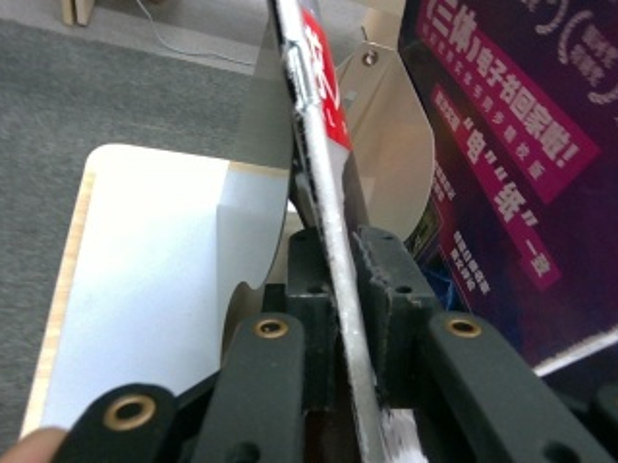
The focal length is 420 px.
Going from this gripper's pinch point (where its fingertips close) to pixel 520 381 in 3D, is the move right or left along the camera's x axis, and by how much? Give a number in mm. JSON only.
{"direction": "right", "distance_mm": 21}

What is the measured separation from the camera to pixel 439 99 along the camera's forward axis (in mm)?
188

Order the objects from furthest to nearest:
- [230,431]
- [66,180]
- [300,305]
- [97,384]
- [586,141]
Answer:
[66,180]
[97,384]
[586,141]
[300,305]
[230,431]

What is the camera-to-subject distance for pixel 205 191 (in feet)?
1.11

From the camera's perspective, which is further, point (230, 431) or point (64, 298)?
point (64, 298)

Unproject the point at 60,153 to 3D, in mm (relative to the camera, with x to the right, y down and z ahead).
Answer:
(-640, -202, 1068)

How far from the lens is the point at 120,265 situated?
0.28 metres

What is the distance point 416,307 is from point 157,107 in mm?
1354

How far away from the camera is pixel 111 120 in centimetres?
118.6

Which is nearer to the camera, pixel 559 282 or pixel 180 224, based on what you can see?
pixel 559 282

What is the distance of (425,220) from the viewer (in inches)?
7.89

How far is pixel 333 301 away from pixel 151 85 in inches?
55.97

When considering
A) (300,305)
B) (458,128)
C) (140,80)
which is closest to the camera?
(300,305)

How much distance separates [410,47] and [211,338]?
206mm

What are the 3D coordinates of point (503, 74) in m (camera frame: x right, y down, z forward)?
(0.065, -0.053, 0.141)

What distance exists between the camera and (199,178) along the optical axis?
347 millimetres

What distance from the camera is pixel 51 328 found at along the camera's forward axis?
241mm

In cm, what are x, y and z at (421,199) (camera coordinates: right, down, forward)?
(5.5, -1.6, 20.5)

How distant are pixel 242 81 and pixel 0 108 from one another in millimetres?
733

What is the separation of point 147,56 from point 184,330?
1383 mm

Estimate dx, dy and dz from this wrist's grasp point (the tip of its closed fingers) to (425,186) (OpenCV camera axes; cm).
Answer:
(4.7, -2.9, 8.7)

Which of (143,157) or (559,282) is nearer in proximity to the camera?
(559,282)

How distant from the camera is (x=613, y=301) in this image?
105mm

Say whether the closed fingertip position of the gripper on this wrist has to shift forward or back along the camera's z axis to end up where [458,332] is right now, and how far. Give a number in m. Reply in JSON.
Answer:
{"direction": "back", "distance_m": 0.042}

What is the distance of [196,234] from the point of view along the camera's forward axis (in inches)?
12.15

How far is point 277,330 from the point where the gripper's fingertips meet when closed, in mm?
44

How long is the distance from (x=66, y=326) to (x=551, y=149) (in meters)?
0.26
